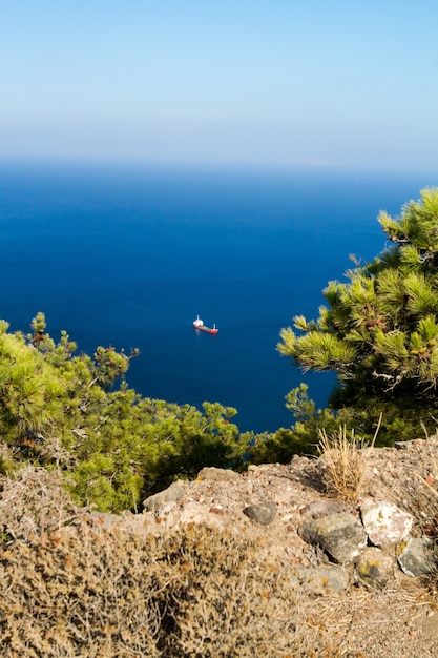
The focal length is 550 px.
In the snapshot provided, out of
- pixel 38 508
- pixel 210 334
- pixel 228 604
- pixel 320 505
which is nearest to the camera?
pixel 228 604

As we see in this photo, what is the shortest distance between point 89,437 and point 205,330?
211 ft

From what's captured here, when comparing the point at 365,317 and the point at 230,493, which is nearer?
the point at 230,493

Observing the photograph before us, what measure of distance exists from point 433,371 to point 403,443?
2.68 feet

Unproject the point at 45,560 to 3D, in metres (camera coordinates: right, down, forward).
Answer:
(-0.71, 0.95, 2.23)

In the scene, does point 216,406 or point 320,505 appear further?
point 216,406

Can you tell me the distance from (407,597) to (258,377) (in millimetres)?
55377

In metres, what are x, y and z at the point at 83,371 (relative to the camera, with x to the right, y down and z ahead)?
(-1.49, 0.47, 5.98)

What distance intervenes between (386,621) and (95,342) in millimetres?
62519

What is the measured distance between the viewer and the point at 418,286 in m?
4.48

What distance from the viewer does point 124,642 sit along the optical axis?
2.10 meters

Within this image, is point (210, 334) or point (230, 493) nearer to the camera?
point (230, 493)

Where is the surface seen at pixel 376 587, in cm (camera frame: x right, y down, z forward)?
(93, 152, 321)

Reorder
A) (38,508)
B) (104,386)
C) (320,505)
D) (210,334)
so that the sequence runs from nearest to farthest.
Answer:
1. (38,508)
2. (320,505)
3. (104,386)
4. (210,334)

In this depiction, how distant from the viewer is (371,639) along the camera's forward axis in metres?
2.78

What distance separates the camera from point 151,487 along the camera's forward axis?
21.1ft

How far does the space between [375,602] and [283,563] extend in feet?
3.22

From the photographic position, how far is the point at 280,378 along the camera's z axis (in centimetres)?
5831

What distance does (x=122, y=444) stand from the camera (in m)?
6.30

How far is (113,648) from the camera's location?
2080 mm

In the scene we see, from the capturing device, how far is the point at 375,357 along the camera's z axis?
480cm

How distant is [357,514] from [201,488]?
114cm

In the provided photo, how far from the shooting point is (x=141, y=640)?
2129 millimetres
